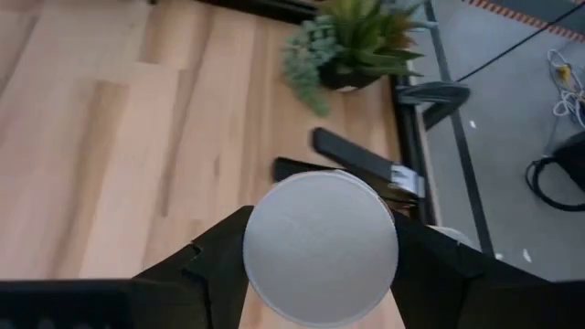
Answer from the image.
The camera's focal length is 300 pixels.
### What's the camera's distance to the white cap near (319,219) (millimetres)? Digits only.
85

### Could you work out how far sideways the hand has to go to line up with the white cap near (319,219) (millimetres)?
left by 3

